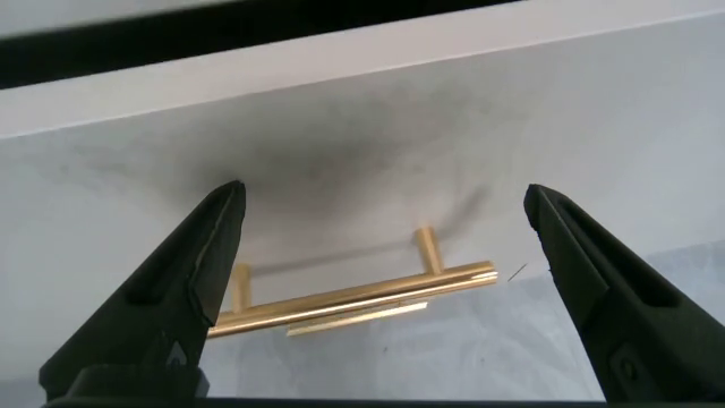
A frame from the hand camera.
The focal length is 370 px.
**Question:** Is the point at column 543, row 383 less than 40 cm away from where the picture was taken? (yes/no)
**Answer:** no

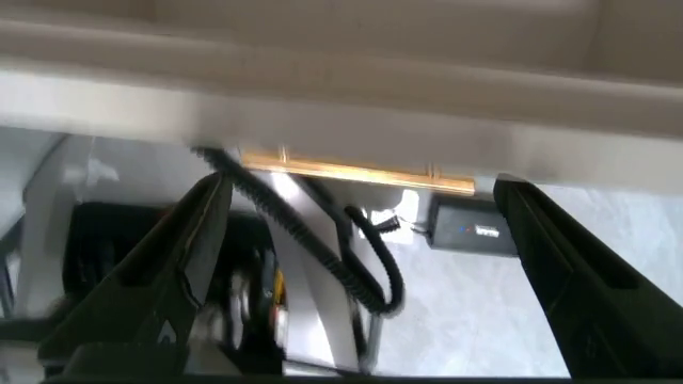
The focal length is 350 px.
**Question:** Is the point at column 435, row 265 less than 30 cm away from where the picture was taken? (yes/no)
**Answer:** no

